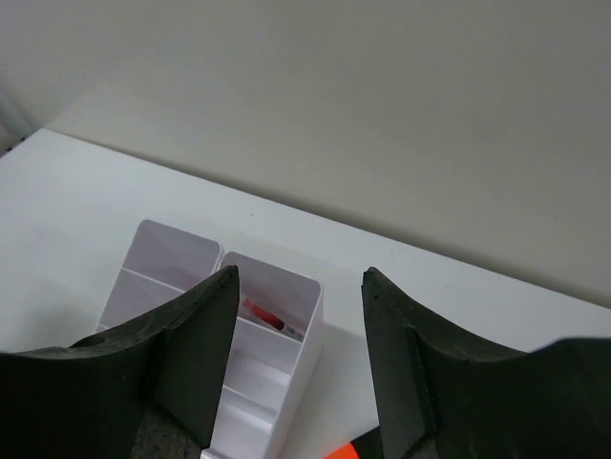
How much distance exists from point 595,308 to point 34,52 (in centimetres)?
79.2

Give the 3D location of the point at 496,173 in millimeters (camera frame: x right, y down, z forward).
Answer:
(175, -51, 356)

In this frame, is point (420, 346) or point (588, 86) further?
point (588, 86)

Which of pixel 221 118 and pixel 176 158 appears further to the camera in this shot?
pixel 176 158

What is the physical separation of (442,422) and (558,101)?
0.304m

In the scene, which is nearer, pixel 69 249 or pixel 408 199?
pixel 408 199

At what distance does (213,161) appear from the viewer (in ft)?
1.787

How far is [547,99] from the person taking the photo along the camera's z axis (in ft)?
0.933

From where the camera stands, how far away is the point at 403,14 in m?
0.280

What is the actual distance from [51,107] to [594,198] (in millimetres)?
768

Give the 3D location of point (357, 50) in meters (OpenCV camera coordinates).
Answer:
(0.037, -0.150, 0.318)

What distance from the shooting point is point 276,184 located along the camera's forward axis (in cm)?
52.5

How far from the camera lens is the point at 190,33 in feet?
1.240

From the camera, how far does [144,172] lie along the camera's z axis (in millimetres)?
597

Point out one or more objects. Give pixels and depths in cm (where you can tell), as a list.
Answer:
- red pen (272, 318): 36.1 cm
- orange-and-black highlighter (348, 449)

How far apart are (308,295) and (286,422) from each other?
0.113 metres

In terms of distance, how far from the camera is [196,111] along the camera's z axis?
1.551 ft

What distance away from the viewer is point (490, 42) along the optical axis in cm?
27.0
